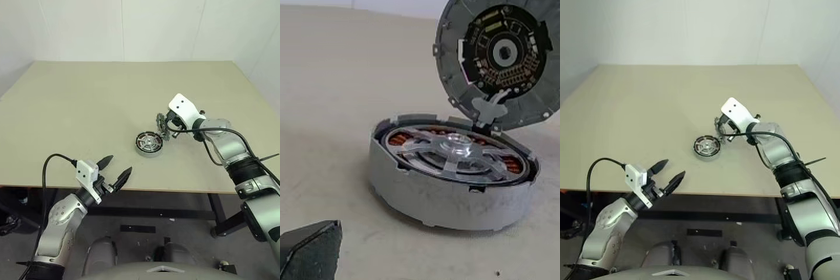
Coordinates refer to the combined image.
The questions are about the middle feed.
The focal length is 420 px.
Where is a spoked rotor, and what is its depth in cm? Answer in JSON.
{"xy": [461, 152], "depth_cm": 22.6}
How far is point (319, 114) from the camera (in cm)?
31.0
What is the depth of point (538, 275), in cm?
19.6
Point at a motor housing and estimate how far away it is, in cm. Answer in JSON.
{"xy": [450, 185], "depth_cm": 19.7}
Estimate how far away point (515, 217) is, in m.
0.224
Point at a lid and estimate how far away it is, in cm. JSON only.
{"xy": [510, 46], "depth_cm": 23.2}
